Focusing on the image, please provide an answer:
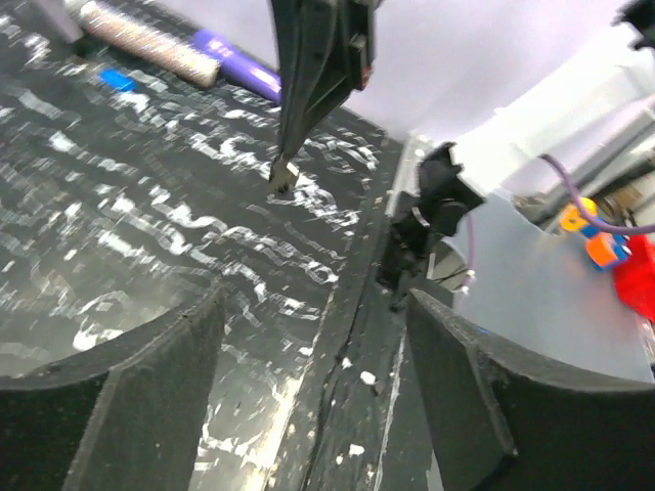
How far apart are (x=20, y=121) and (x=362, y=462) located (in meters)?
0.518

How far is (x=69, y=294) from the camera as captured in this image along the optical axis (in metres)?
0.361

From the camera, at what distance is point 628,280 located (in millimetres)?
724

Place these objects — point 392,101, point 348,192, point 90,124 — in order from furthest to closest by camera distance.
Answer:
point 392,101 → point 348,192 → point 90,124

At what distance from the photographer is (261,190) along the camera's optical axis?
0.532 metres

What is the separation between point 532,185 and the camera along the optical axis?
0.777 metres

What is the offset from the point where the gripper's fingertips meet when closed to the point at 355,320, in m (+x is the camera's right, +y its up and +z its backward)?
(0.044, -0.067, -0.326)

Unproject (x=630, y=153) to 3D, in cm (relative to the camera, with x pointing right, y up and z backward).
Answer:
(51.7, 15.8, -65.8)

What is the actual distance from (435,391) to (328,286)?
370 millimetres

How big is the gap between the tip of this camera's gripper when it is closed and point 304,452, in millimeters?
276

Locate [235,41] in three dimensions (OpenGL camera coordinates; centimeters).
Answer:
(-15.6, 38.5, -73.8)

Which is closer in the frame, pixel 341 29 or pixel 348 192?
pixel 341 29

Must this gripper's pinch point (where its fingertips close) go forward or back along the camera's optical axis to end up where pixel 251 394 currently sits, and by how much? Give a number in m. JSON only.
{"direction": "forward", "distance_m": 0.225}

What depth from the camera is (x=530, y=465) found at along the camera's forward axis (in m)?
0.067

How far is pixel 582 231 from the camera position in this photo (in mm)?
805

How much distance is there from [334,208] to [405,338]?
20.4 centimetres

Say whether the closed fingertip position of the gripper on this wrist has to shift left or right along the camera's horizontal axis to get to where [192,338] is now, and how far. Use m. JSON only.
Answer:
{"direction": "left", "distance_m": 0.034}

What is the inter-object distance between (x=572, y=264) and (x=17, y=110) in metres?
0.884

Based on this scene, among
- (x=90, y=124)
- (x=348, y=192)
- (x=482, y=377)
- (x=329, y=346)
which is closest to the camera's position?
(x=482, y=377)

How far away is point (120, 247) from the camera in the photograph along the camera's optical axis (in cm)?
40.8

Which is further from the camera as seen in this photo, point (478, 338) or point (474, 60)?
point (474, 60)

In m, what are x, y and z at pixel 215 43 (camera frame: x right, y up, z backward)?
(-0.162, 0.318, -0.616)

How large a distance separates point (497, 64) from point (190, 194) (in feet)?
1.760

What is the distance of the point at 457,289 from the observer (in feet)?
1.875

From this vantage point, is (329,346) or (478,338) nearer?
(478,338)

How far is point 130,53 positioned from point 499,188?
0.692 meters

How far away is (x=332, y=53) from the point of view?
292 mm
